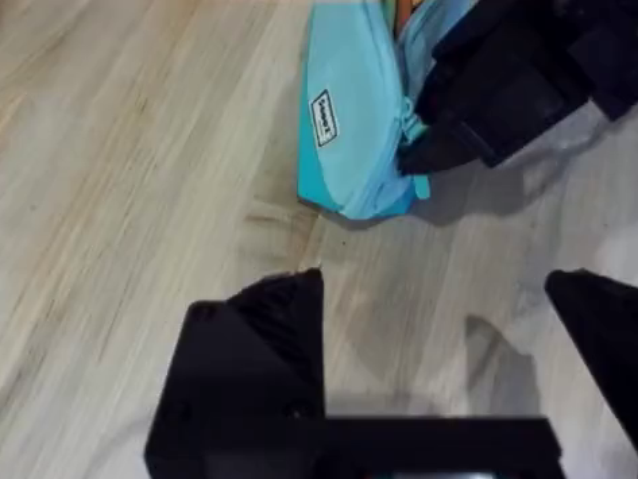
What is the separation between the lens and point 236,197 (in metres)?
0.333

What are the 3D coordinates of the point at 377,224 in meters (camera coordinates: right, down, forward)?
(0.039, -0.010, 0.329)

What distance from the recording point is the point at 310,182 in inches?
12.20

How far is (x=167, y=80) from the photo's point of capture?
0.364 metres

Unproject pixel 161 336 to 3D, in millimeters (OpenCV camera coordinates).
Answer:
(-96, 59, 300)

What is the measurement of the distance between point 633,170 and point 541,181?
6.8cm

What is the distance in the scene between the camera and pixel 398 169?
0.282m

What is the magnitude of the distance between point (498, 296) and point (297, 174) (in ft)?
0.510

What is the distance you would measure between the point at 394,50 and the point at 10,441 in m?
0.308

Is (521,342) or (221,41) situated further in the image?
(221,41)

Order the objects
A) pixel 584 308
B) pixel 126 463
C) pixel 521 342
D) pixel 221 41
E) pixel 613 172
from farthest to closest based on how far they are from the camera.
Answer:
1. pixel 221 41
2. pixel 613 172
3. pixel 521 342
4. pixel 126 463
5. pixel 584 308

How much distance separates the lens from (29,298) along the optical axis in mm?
306

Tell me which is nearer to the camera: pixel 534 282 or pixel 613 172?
pixel 534 282

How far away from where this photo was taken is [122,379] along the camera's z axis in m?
0.291

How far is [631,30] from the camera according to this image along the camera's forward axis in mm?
179

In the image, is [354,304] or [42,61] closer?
[354,304]

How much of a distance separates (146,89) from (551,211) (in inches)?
11.78

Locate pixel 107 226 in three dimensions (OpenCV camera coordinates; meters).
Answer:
(-0.139, -0.009, 0.324)

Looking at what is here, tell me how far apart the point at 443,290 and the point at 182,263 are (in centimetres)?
16.8

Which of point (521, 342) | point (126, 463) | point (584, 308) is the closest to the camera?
point (584, 308)

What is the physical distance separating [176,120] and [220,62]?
5.8 cm

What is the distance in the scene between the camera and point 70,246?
1.046 ft

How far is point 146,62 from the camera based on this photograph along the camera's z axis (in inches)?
14.50
